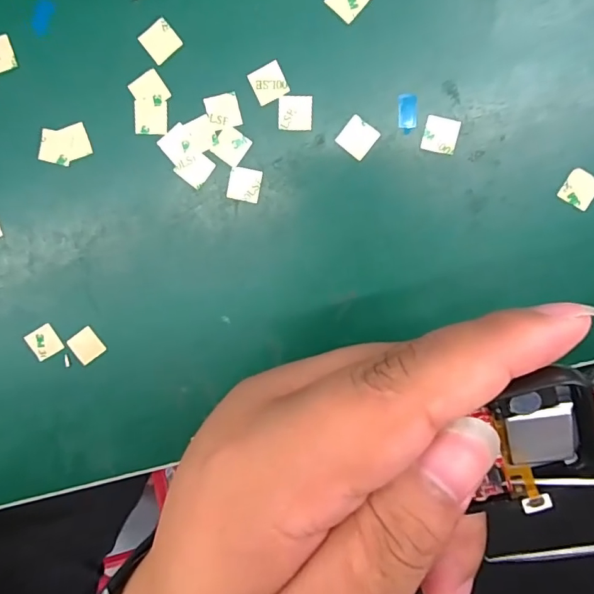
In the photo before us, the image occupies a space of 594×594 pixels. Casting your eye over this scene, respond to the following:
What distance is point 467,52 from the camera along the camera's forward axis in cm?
20.6

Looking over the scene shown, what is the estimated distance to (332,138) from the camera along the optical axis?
0.217 metres

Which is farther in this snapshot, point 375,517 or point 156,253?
point 156,253

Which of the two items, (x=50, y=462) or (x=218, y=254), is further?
(x=50, y=462)

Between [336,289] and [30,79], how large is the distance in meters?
0.178

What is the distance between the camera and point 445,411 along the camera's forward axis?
0.333 feet

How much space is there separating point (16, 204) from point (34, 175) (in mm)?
19

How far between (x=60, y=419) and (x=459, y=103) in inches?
10.17

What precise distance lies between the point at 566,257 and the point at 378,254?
87 mm

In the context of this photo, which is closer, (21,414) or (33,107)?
(33,107)

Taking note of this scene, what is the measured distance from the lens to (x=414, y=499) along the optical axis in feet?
0.354

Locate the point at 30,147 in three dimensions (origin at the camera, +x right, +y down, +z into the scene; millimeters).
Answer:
(-129, -73, 223)

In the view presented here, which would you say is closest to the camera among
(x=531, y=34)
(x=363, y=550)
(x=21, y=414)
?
(x=363, y=550)

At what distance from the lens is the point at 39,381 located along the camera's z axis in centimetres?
25.1

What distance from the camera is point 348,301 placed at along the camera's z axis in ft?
0.768

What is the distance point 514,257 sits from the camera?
0.223 meters

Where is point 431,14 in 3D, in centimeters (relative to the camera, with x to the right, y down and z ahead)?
(6.0, -12.6, 20.3)

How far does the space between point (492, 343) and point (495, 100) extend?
154 millimetres

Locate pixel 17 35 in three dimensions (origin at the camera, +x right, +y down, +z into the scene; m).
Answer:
(-0.131, -0.124, 0.214)

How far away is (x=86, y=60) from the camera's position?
214mm

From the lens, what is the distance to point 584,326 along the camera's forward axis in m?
0.108

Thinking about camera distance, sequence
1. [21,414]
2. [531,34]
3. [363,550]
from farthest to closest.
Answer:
[21,414] > [531,34] > [363,550]

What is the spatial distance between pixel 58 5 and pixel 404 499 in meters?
0.246
